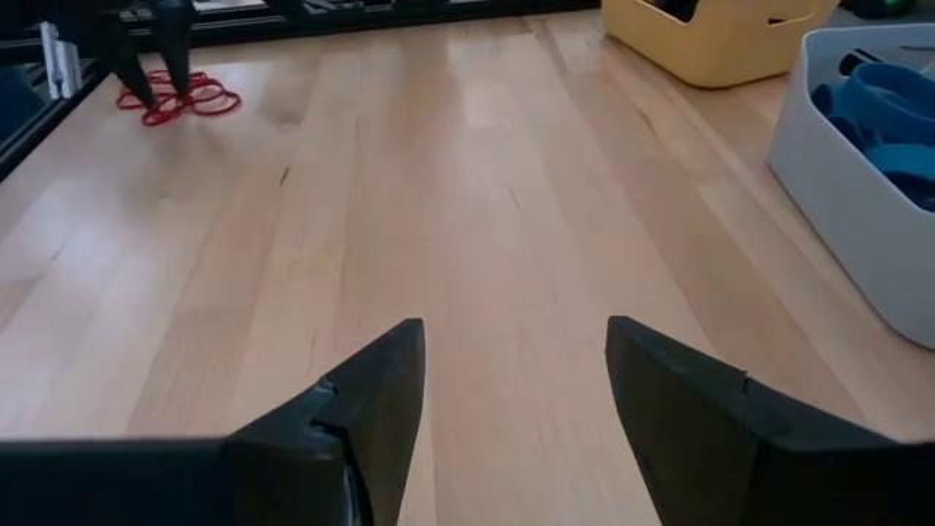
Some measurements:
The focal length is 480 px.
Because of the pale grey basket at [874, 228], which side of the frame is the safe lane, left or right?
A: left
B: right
A
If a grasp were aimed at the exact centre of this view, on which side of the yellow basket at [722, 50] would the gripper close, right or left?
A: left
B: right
A
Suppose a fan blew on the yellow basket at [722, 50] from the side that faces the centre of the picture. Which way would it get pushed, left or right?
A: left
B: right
B
